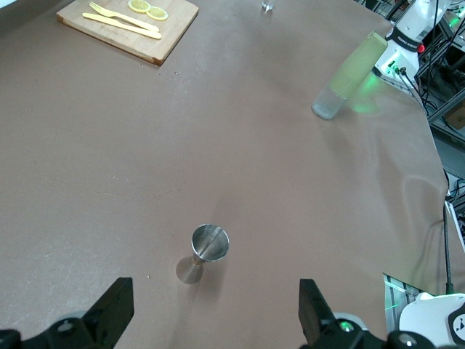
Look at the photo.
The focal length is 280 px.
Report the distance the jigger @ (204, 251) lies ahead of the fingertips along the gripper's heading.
190 mm
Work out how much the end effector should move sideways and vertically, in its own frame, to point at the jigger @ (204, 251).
left by 29 mm, down by 48 mm
